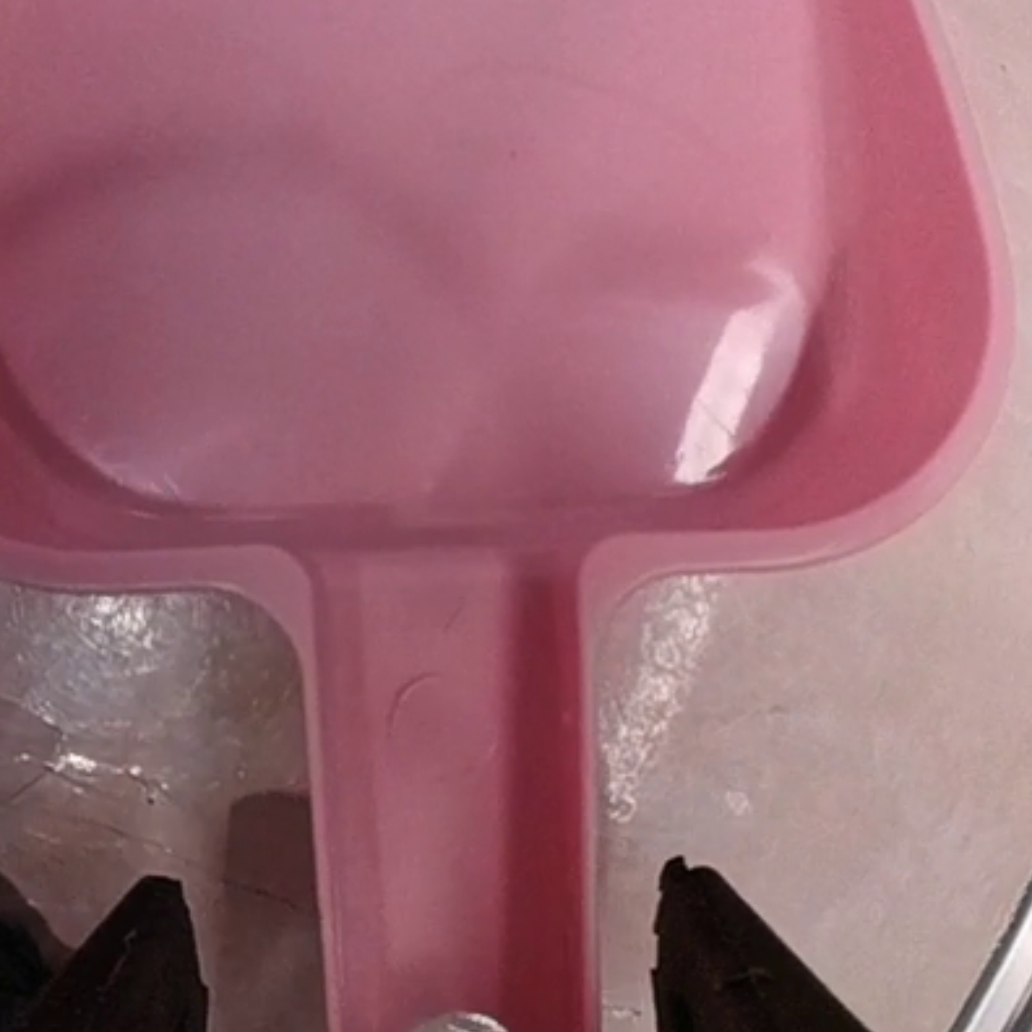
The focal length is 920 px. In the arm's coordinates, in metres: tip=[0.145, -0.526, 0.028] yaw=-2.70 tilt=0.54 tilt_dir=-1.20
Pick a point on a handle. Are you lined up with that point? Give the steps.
Handle: pixel (452, 746)
Where the gripper would land: (428, 918)
Gap right in the image ≈ 0.002 m
Gap up in the image ≈ 0.022 m
Image right, in the arm's axes = (cos(yaw), sin(yaw)) = (cos(-2.70), sin(-2.70)) = (-0.904, -0.427)
Image up, in the arm's axes = (-sin(yaw), cos(yaw)) = (0.427, -0.904)
Move = gap right × image right + gap up × image up = 0.002 × (-0.904, -0.427) + 0.022 × (0.427, -0.904) = (0.008, -0.021) m
Goal = tip + move = (0.145, -0.526) + (0.008, -0.021) = (0.153, -0.547) m
Length of the move = √(0.008² + (-0.021)²) = 0.022 m
Lined up (within 0.02 m)? 0.022 ≥ 0.02, so no
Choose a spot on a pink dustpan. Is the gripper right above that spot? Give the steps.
Pink dustpan: pixel (423, 246)
Where the gripper would land: (428, 918)
Gap right in the image ≈ 0.002 m
Gap up in the image ≈ 0.081 m
Image right, in the arm's axes = (cos(yaw), sin(yaw)) = (cos(-2.70), sin(-2.70)) = (-0.904, -0.427)
Image up, in the arm's axes = (-sin(yaw), cos(yaw)) = (0.427, -0.904)
Move = gap right × image right + gap up × image up = 0.002 × (-0.904, -0.427) + 0.081 × (0.427, -0.904) = (0.033, -0.074) m
Goal = tip + move = (0.145, -0.526) + (0.033, -0.074) = (0.178, -0.600) m
Length of the move = √(0.033² + (-0.074)²) = 0.081 m
Lined up (within 0.02 m)? 0.081 ≥ 0.02, so no
